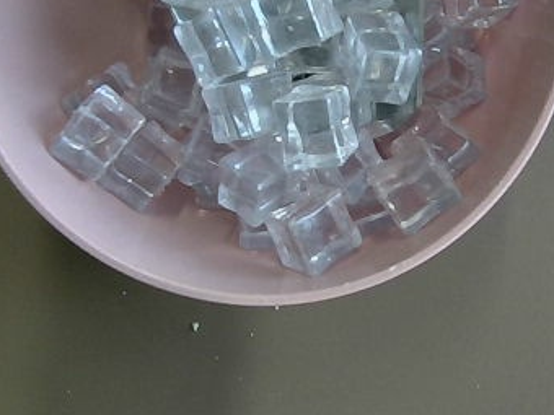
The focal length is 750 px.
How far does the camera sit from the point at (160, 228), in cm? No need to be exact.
29 centimetres or so.

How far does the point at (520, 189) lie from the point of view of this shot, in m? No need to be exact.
Its depth is about 0.33 metres.

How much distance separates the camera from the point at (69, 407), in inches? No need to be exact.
Depth: 14 inches.

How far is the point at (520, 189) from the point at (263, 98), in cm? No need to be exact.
14 centimetres or so.

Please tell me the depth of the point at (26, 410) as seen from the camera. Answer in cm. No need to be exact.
Close to 36 centimetres.

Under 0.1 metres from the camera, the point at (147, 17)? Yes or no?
No

